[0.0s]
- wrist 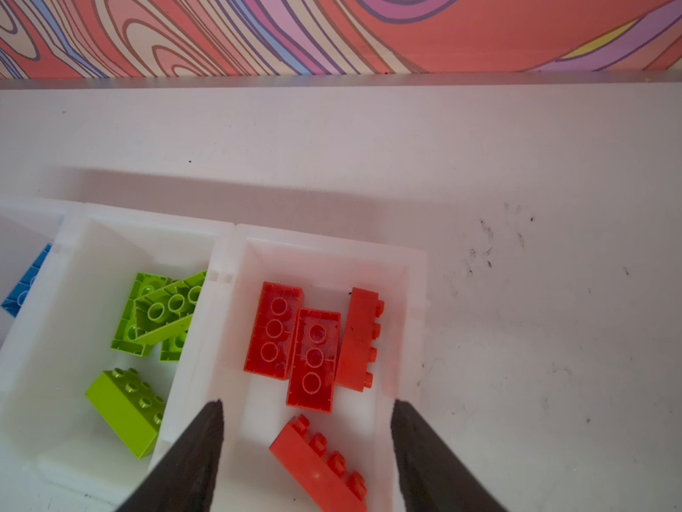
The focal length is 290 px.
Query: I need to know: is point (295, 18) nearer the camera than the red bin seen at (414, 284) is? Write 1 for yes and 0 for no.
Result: 0
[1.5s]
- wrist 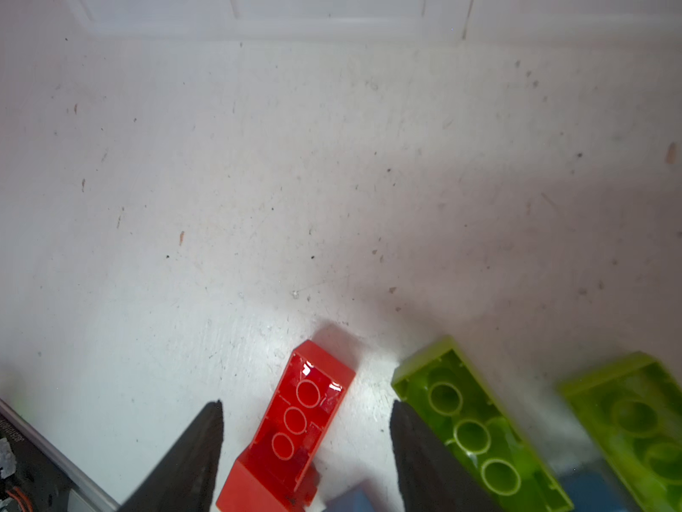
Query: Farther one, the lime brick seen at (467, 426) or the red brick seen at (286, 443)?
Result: The red brick.
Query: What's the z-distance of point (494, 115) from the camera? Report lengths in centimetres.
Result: 13.9 cm.
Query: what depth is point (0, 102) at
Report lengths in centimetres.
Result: 25.8 cm.
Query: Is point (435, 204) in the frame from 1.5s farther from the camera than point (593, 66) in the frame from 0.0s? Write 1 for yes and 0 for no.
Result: 0
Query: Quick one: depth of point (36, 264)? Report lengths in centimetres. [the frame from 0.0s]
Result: 23.0 cm.
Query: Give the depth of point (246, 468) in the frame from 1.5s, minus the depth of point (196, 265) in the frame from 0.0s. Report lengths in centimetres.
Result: -9.1 cm.
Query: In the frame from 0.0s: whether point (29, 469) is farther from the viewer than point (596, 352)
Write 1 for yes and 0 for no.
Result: 0
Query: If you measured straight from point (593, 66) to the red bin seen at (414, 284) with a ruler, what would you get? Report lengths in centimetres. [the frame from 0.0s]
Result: 34.8 cm.
